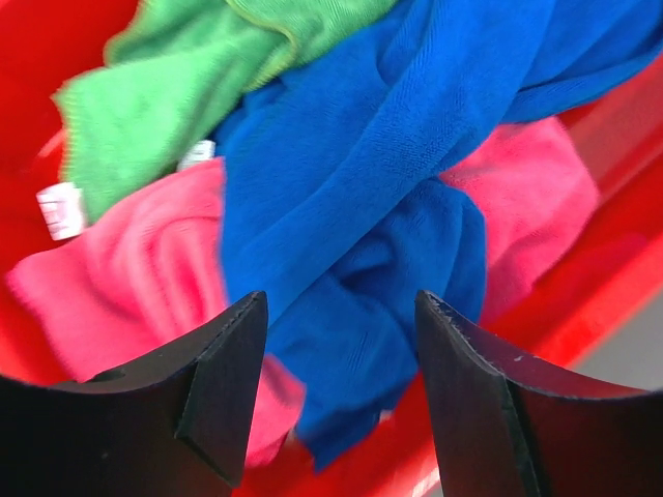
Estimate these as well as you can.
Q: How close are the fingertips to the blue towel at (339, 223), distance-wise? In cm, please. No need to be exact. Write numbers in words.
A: Four centimetres
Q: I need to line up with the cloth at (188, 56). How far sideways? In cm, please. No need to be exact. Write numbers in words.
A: Left: eight centimetres
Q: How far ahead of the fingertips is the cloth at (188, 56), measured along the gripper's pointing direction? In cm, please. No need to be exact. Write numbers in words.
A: Thirteen centimetres
